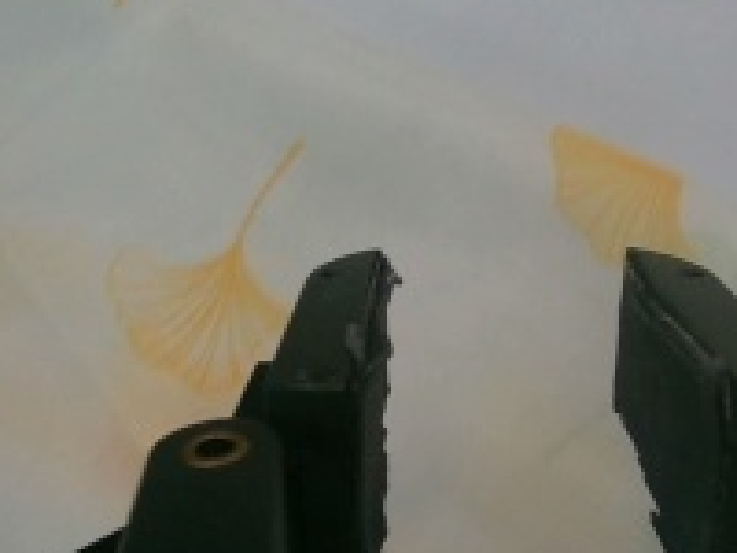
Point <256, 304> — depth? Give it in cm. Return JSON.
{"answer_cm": 19.6}

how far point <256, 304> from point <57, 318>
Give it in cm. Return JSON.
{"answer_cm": 5.1}

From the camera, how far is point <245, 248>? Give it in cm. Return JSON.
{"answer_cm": 20.5}

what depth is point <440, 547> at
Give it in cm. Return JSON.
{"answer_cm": 15.8}

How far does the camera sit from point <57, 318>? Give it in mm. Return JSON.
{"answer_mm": 206}

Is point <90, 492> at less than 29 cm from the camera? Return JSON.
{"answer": true}

